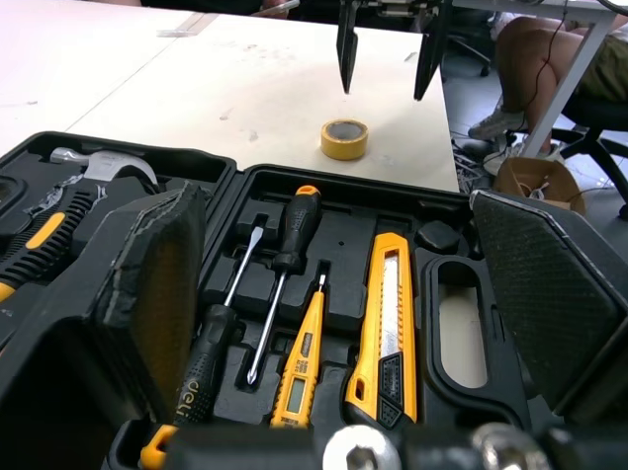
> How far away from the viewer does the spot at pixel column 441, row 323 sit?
24.4 centimeters.
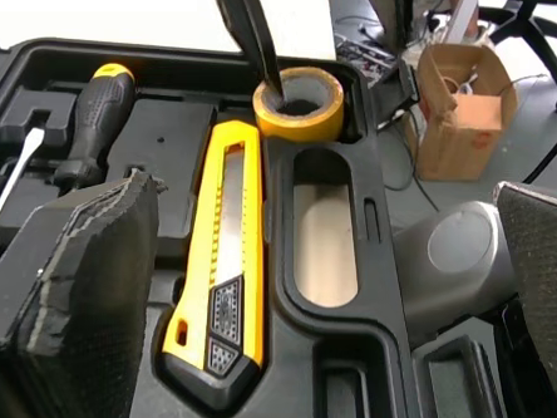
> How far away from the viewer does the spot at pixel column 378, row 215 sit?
20.7 centimeters.
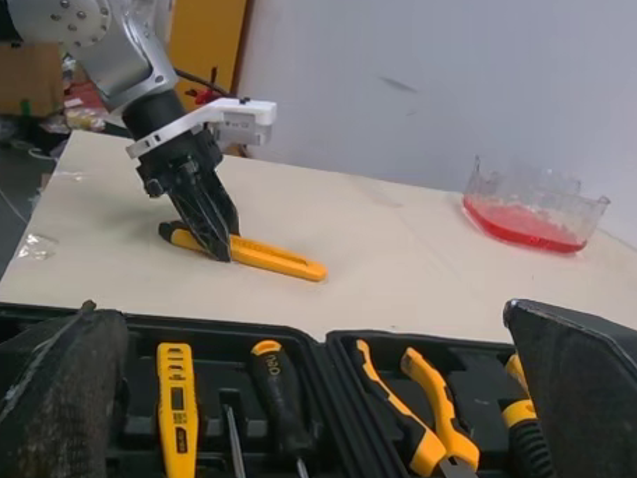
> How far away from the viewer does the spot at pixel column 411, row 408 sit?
28.4 centimeters.
